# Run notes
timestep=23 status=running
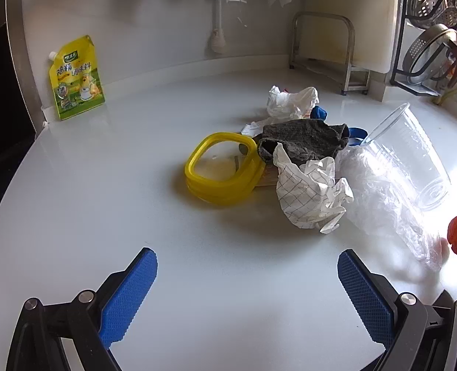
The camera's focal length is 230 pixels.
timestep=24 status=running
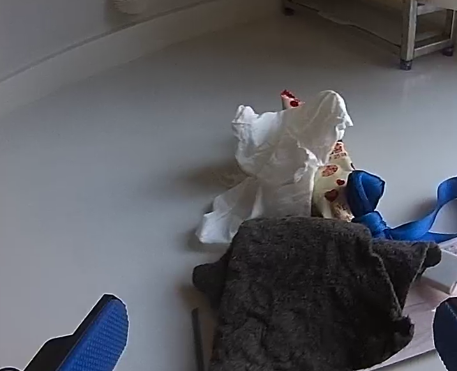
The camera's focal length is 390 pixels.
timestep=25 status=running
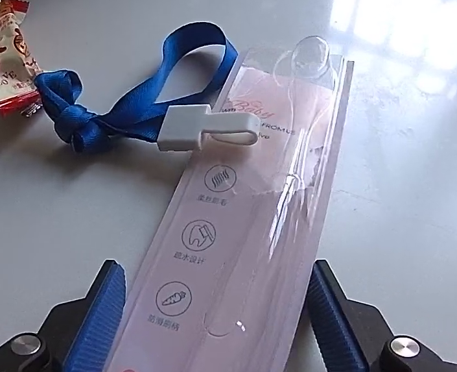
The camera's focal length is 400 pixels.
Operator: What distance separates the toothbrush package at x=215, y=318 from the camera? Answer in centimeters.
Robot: Depth: 11.8 centimeters.
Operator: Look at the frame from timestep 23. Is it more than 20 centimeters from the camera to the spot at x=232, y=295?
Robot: No
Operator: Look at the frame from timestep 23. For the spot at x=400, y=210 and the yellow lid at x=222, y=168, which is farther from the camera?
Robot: It's the yellow lid at x=222, y=168.
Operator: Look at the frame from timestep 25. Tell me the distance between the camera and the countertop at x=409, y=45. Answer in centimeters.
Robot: I'd estimate 21.2 centimeters.
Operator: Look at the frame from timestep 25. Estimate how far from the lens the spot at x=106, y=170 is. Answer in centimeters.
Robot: Roughly 15.4 centimeters.
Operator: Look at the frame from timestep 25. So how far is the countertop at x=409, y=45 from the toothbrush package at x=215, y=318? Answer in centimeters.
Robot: The distance is about 19.3 centimeters.
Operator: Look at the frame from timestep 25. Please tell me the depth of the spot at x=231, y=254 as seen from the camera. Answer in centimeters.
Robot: I'd estimate 12.9 centimeters.
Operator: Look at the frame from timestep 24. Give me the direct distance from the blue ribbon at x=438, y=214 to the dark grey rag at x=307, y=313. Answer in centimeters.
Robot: Somewhere around 11.5 centimeters.
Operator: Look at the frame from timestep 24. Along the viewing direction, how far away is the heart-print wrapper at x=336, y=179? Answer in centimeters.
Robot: 19.5 centimeters.
